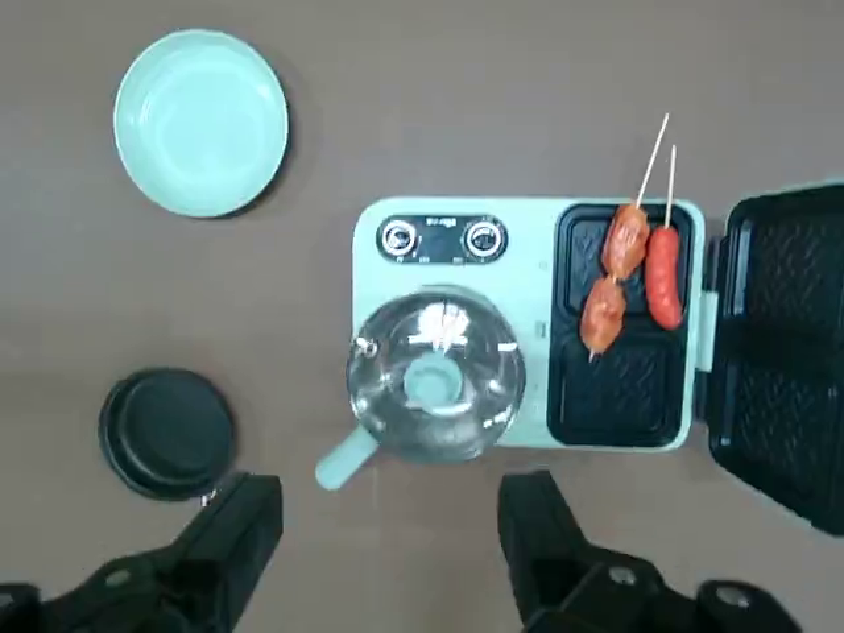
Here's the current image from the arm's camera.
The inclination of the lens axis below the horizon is 83°.
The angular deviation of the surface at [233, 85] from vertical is 88°.
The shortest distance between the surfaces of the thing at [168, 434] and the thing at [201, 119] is 18 cm.
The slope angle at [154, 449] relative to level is 1°.
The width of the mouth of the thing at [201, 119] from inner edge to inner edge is 18 cm.
